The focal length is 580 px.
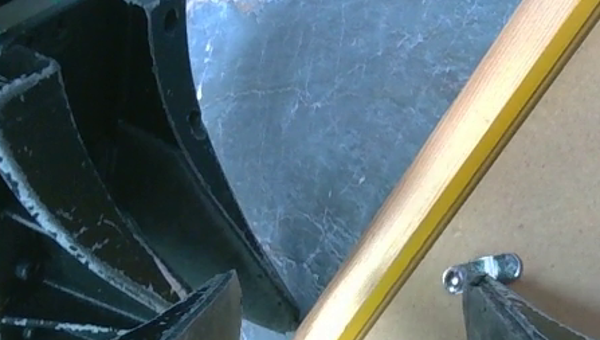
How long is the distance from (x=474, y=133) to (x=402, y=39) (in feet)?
0.209

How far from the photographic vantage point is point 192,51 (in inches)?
12.37

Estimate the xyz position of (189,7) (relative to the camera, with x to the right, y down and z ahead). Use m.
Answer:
(-0.058, -0.087, 0.328)

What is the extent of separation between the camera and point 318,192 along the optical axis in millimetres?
219

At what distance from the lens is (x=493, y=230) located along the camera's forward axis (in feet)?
0.497

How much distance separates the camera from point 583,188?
0.452 ft

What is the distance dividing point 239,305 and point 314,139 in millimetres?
97

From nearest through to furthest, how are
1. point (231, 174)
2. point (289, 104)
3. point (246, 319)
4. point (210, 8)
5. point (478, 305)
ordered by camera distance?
point (478, 305), point (246, 319), point (289, 104), point (231, 174), point (210, 8)

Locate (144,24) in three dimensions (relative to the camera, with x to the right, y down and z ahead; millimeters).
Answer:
(-40, -38, 161)

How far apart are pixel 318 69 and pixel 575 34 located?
0.111 meters

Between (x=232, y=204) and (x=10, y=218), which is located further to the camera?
(x=232, y=204)

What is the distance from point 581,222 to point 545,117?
0.029 m

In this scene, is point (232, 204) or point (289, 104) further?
point (289, 104)

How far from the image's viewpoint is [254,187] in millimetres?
249

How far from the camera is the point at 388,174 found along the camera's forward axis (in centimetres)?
19.5

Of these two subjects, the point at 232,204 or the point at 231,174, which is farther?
the point at 231,174

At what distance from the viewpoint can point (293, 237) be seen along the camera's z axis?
224 mm

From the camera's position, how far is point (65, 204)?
0.139 m

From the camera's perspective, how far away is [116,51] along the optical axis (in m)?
0.168

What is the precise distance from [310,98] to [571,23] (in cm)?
11.2

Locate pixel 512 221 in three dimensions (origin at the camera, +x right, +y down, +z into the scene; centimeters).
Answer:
(5.6, 1.3, 14.9)

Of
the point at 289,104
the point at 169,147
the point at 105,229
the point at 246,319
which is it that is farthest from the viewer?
the point at 289,104

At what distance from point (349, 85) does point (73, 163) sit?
0.361 feet
